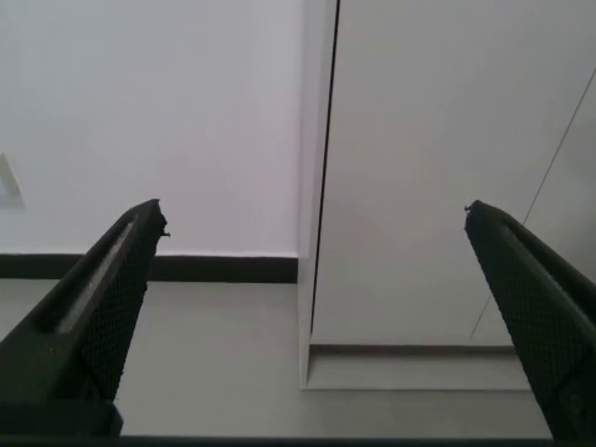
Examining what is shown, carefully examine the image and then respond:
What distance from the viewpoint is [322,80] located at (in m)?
0.316

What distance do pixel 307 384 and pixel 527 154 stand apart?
41.2cm

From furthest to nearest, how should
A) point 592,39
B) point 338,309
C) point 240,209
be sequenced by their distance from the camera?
point 240,209 → point 338,309 → point 592,39

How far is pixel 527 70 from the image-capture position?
0.323 metres

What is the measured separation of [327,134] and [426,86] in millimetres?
87

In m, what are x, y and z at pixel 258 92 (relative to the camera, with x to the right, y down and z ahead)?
(-0.054, -0.177, 0.546)

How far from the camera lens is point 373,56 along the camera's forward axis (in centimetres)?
30.9

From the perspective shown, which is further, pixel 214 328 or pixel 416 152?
pixel 214 328

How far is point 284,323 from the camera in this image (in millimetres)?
663

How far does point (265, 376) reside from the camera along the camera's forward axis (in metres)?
0.596

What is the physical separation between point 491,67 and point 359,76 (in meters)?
0.104

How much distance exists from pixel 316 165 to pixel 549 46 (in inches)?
7.92

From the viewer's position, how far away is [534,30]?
306mm

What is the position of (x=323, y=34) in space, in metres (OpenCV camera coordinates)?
(0.018, -0.139, 0.298)

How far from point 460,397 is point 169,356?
0.440 meters

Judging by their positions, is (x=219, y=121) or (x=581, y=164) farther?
(x=219, y=121)

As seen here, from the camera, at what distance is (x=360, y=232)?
0.408 meters

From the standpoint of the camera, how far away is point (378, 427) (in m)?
0.553

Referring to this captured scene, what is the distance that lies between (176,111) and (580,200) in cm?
48.9

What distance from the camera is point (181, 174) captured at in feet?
1.999

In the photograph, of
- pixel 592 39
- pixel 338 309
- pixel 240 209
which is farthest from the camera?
pixel 240 209

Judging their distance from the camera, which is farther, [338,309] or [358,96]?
[338,309]

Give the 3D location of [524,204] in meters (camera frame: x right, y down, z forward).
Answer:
(0.219, -0.019, 0.399)
